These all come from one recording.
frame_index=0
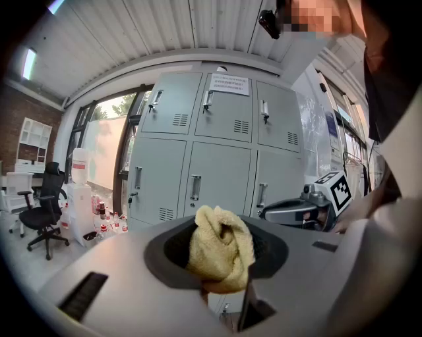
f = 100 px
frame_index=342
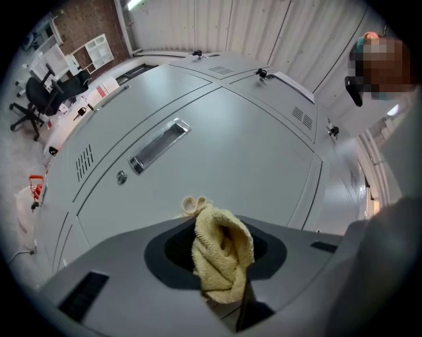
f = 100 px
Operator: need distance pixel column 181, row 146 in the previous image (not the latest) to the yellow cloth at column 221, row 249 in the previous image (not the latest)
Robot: ~41.9 centimetres
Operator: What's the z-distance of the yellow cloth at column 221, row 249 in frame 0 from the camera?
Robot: Around 7.7 centimetres.
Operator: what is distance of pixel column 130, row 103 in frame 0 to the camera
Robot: Looks like 129.2 centimetres.
